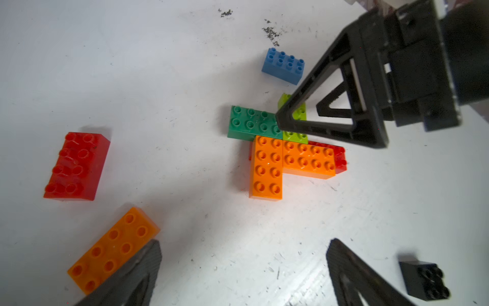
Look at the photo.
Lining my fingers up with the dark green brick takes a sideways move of 8 millimeters to the right.
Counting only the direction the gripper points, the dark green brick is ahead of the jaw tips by 127 millimeters.
